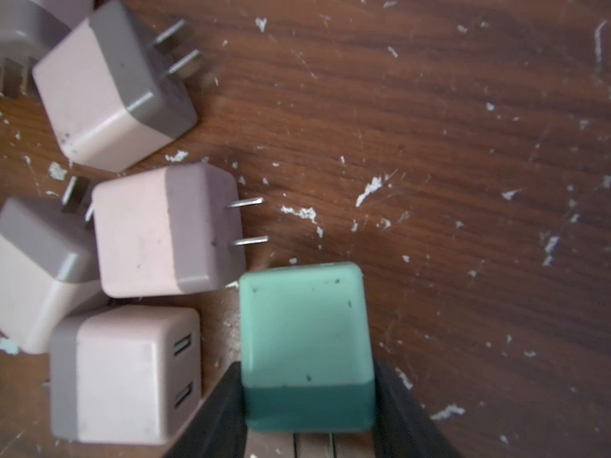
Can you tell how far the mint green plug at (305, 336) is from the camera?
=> 8.0 cm
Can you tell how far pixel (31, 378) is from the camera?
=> 12.5 cm
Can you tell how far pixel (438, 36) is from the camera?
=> 11.0 cm
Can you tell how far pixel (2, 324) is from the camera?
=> 10.2 cm
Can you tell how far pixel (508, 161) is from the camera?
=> 10.3 cm
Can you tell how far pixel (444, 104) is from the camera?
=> 10.8 cm
